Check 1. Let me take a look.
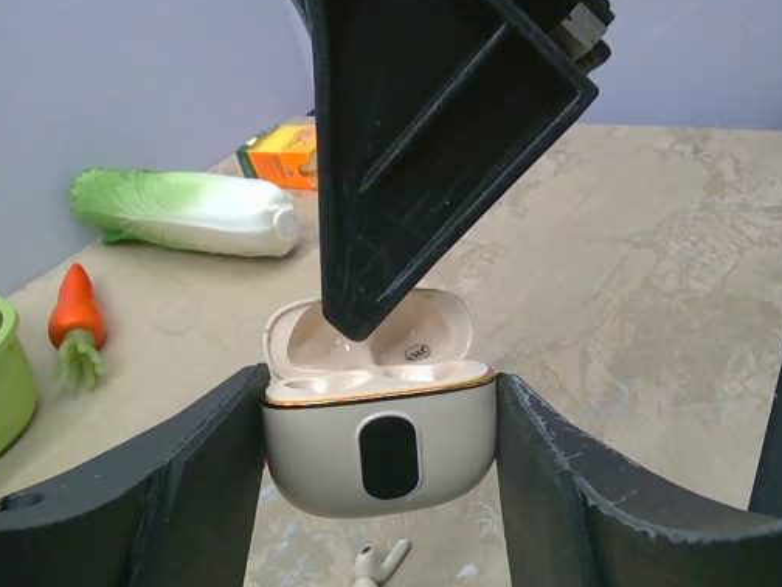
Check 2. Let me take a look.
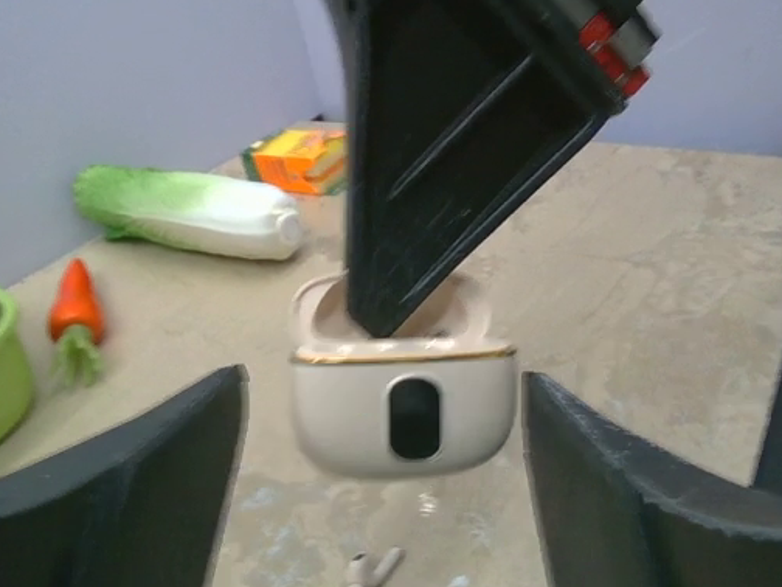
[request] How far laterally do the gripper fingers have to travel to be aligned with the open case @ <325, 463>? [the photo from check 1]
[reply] 1.1cm left.
